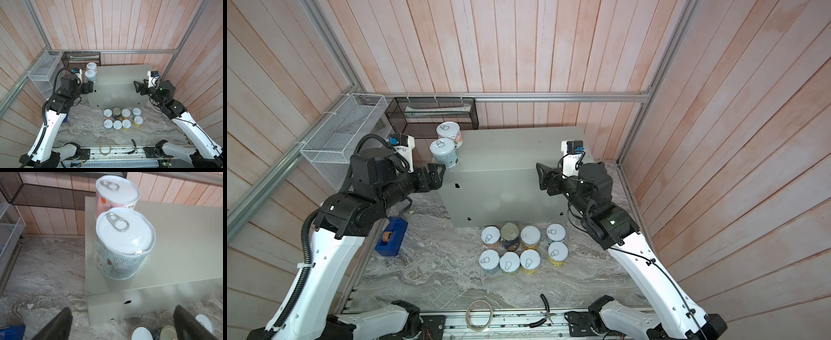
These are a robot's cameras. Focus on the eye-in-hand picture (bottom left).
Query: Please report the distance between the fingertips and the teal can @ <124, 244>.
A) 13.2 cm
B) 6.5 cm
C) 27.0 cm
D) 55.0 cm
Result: B) 6.5 cm
